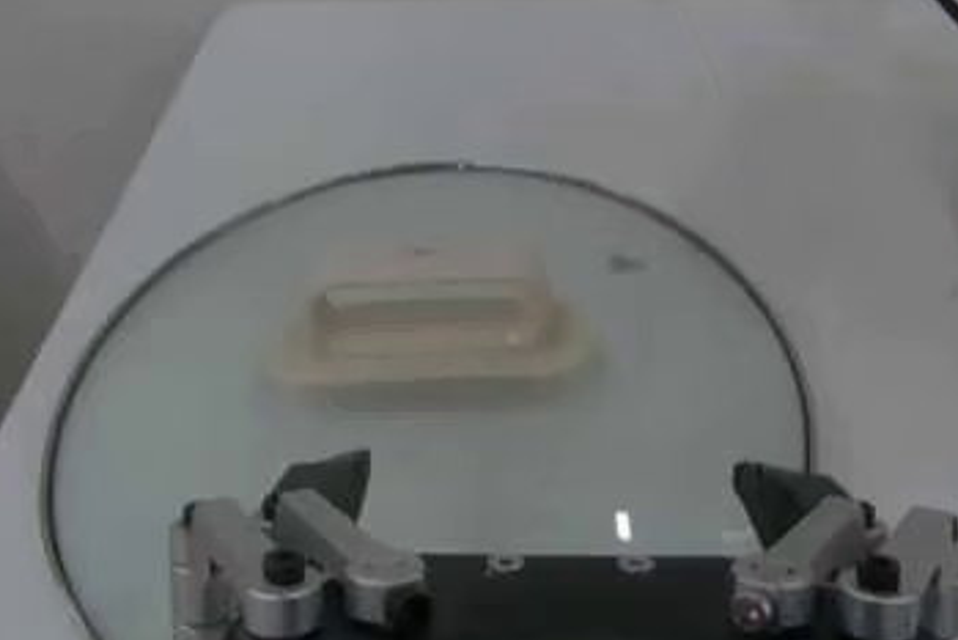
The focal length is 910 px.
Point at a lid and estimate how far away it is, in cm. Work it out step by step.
Pixel: (542, 462)
Edge pixels: (45, 521), (757, 297)
Apparent size = √((757 − 45)² + (521 − 297)²) = 746 px
Physical size ≈ 28.8 cm
Distance = focal length × physical size / apparent size = 910 × 28.8 / 746 = 35.1 cm
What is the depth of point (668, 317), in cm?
37.9
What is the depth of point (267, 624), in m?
0.140
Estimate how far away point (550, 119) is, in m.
0.495
